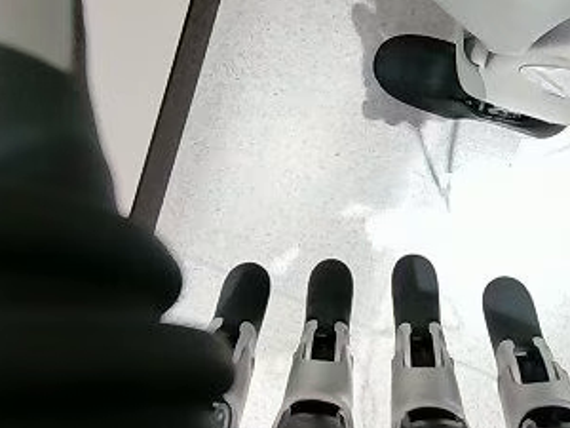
| est. distance the point at <126, 168> to the point at <472, 177> (inches) | 12.6 |
| sensor-to-point at <546, 141> distance (inches) | 21.3 |
| distance between the point at <293, 299> and the point at <436, 240> (inches) | 6.2 |
| the point at <107, 84> compared to the point at <293, 299>, nearer | point at <107, 84> |
| depth of the point at <472, 177> (inches) | 22.2 |
| depth reading for the point at <126, 168> (inches) | 21.4 |
| d(the point at <107, 84>, the point at <479, 160>) (inches) | 13.4 |
